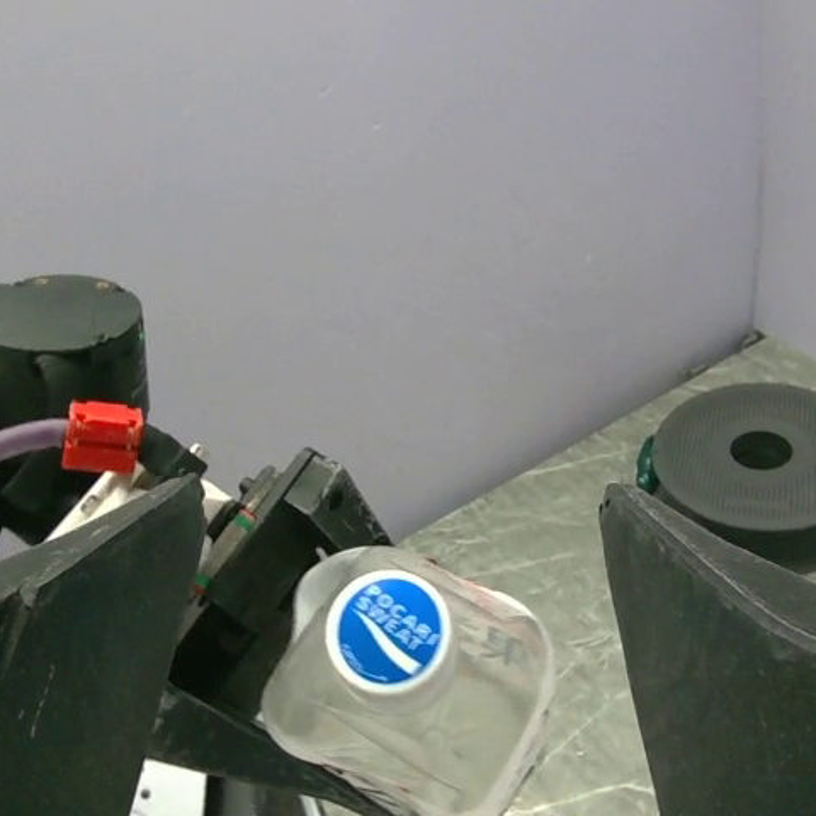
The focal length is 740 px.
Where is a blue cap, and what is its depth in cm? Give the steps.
Pixel: (385, 629)
Edge pixels: (381, 570), (393, 692)
Span in pixels = √((393 − 381)² + (692 − 570)²) = 123 px
Actual span ≈ 2.8 cm
Depth = focal length × actual span ÷ span in pixels = 740 × 2.8 ÷ 123 = 16.8 cm
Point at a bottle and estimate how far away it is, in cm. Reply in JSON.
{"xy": [410, 684], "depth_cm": 16.5}
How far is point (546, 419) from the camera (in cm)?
86.0
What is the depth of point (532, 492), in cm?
82.1
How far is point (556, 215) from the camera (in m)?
0.743
